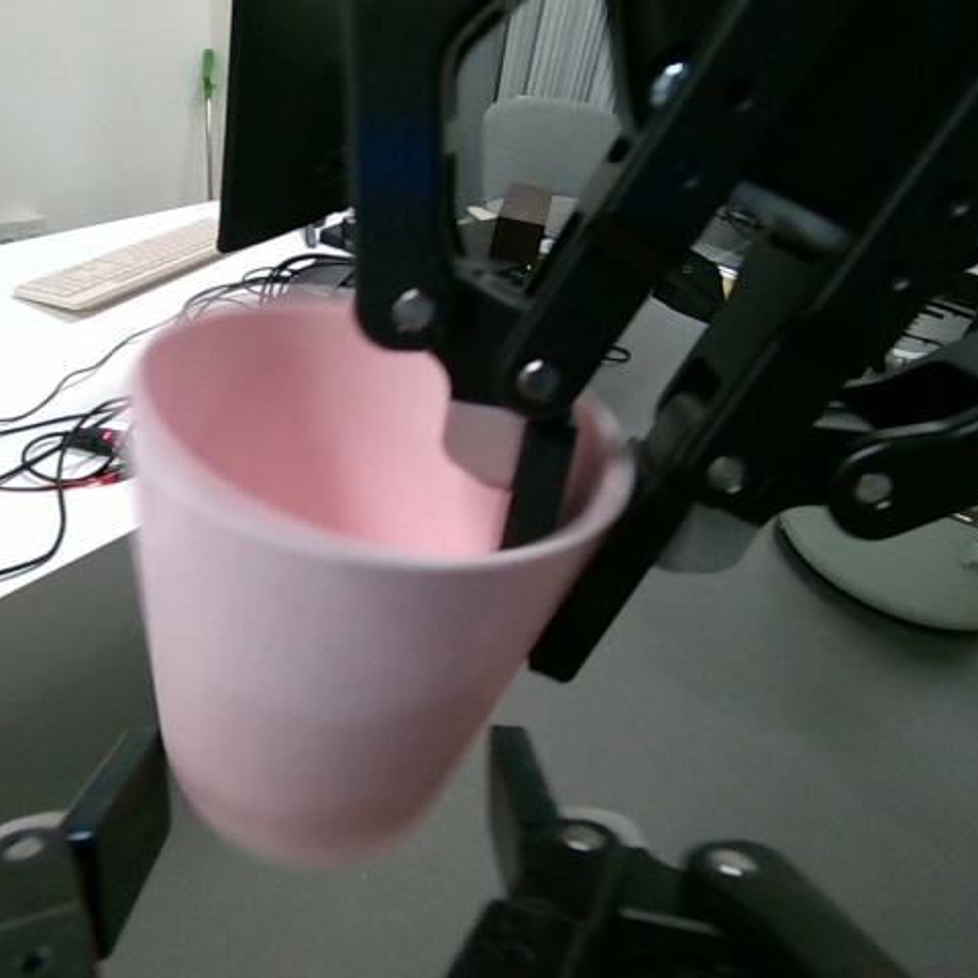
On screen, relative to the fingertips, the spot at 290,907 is lower.
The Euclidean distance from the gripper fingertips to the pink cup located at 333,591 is 9.2 centimeters.
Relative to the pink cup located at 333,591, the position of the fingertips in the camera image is lower.
